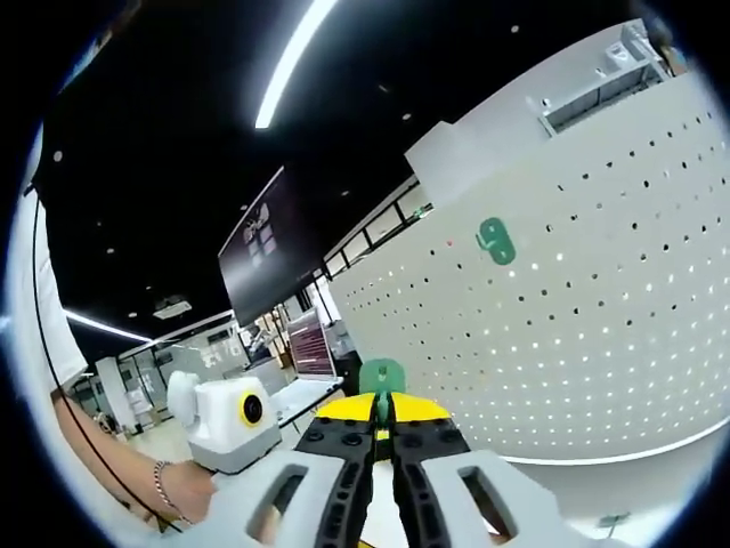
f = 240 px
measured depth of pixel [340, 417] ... 0.078 metres
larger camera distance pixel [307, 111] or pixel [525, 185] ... Pixel [307, 111]
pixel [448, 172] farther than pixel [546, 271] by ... 2.387 metres
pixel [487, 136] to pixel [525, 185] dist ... 2.715 metres
